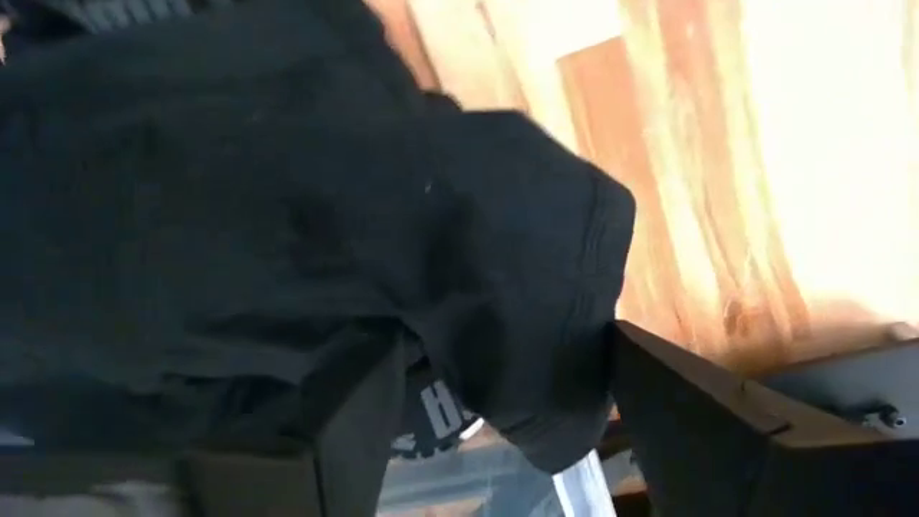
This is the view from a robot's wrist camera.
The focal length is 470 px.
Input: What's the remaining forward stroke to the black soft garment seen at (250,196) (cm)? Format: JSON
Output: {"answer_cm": 7.2}
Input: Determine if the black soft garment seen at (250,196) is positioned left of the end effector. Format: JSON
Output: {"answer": true}
